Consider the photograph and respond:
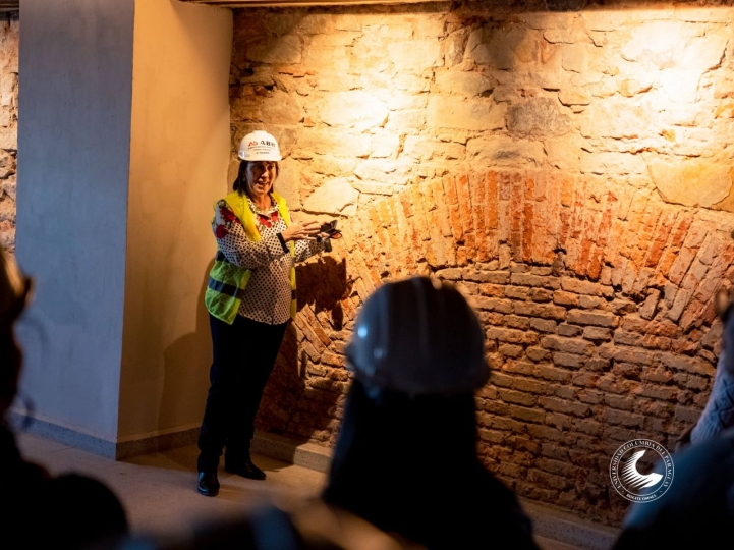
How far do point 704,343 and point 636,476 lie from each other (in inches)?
27.8

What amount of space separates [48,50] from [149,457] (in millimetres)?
2477

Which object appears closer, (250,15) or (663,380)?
(663,380)

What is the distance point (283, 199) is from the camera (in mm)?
4930

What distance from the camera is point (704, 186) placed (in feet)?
12.6

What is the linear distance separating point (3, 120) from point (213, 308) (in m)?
2.58

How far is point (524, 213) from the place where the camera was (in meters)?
4.30

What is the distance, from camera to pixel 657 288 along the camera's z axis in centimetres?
395

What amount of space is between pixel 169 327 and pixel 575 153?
8.38ft

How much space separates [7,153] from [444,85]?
3.24 m

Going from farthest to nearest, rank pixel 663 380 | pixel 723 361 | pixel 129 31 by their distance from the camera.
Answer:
1. pixel 129 31
2. pixel 663 380
3. pixel 723 361

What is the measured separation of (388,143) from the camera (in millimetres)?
4773

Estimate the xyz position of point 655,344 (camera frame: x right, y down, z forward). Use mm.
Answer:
(1325, 321, 3961)

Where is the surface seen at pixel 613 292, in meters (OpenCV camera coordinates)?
(1.17, 0.08, 4.07)

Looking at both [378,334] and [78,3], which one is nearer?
[378,334]

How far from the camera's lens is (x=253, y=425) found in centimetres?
514

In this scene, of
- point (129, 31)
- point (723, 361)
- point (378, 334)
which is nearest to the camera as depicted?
point (378, 334)

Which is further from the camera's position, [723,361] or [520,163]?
[520,163]

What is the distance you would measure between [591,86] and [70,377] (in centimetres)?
336

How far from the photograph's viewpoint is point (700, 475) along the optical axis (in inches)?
58.1

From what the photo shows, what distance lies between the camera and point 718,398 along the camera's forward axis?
266 cm

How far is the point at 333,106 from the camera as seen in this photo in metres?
4.96

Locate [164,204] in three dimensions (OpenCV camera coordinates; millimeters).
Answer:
(-1176, -411, 5000)
